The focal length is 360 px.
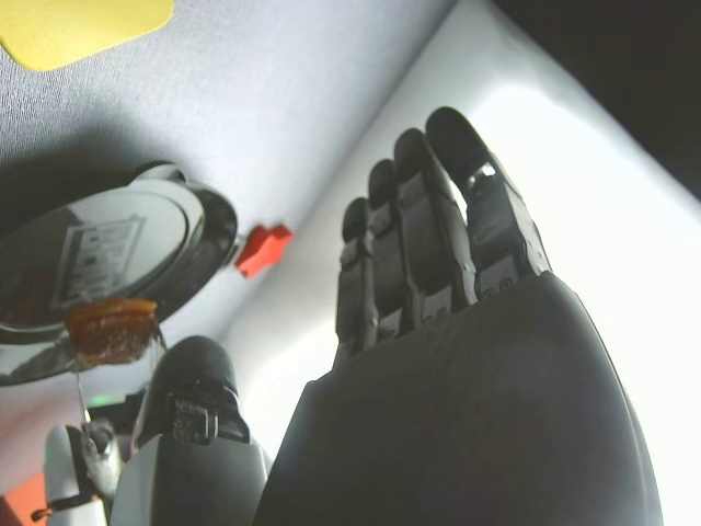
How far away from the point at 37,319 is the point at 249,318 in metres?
0.267

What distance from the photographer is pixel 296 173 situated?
0.296m

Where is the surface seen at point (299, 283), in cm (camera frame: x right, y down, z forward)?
(-9.0, 0.4, 42.9)

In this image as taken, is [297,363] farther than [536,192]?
Yes

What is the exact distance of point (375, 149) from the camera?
347mm

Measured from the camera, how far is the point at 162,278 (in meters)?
0.263

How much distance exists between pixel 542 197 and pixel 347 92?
0.199 meters

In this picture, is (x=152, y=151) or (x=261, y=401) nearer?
(x=152, y=151)

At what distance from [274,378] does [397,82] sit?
0.383 meters

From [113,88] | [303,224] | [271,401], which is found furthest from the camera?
[271,401]

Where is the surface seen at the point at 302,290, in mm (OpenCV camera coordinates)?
(-87, 13, 433)

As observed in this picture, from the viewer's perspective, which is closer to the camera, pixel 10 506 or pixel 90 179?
pixel 90 179

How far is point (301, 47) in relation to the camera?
19.8 cm

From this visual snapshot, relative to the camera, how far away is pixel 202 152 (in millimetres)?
203

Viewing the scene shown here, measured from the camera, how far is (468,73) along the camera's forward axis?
0.312 meters

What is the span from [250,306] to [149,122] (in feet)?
1.043

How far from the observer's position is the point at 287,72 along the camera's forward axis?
204 mm

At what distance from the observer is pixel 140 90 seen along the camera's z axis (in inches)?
5.88

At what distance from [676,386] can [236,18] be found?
1.512 ft

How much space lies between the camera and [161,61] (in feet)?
0.481

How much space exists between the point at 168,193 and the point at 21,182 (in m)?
0.066

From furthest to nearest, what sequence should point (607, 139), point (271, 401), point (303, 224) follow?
point (271, 401) → point (303, 224) → point (607, 139)

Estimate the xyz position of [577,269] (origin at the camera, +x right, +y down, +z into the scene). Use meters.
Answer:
(0.195, -0.010, 0.347)
